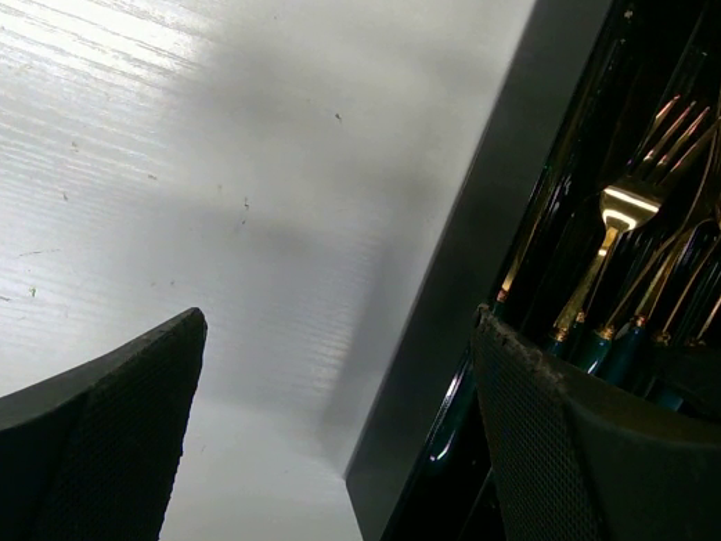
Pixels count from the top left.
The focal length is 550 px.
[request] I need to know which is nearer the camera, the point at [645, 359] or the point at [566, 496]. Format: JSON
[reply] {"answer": "point at [566, 496]"}
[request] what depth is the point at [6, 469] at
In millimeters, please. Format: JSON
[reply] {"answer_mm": 66}
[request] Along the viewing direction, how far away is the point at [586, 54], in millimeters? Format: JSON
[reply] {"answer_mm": 173}
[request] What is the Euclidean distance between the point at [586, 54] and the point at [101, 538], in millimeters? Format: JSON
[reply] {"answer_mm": 183}
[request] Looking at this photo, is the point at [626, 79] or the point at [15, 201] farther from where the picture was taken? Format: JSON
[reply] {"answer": "point at [626, 79]"}
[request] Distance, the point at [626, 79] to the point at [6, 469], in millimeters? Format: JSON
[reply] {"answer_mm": 246}
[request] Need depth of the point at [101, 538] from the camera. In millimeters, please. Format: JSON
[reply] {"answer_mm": 91}
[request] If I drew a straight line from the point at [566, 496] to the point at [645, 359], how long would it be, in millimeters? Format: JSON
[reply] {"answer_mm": 205}
